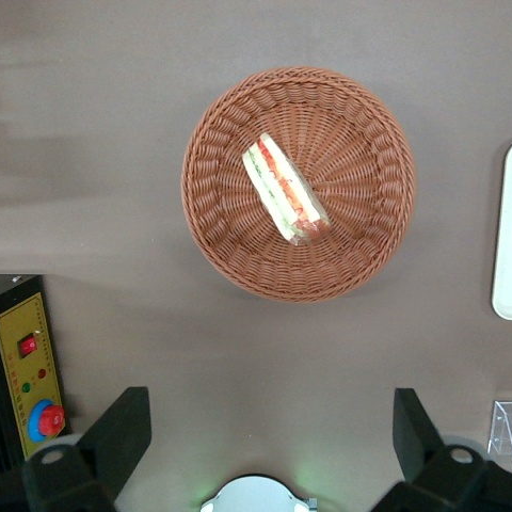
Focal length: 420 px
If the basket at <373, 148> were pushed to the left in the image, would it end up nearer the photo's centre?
yes
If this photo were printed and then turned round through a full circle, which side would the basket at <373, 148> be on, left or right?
right
